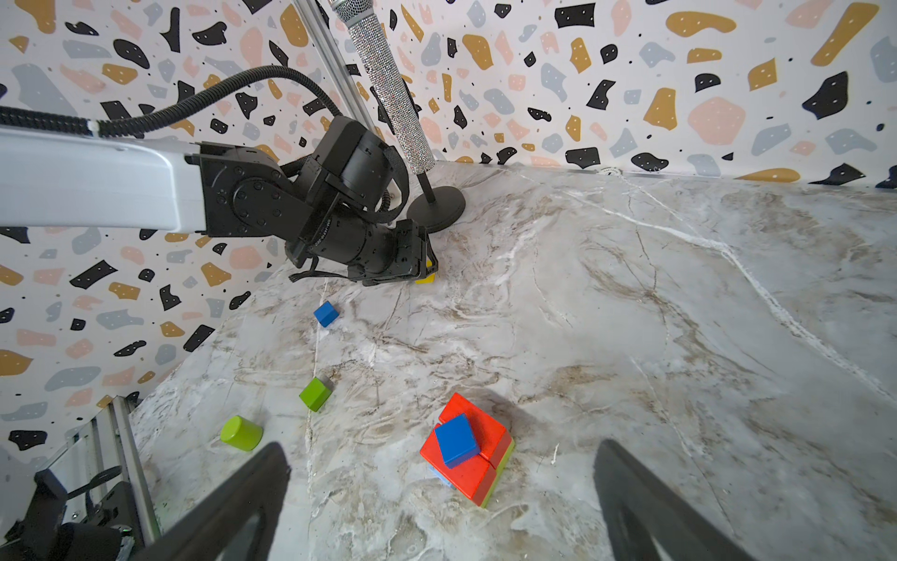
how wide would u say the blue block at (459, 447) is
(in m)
0.029 m.
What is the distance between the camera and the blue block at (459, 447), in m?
0.261 m.
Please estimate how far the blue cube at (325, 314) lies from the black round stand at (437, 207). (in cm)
26.1 cm.
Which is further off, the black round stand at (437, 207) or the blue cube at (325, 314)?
The black round stand.
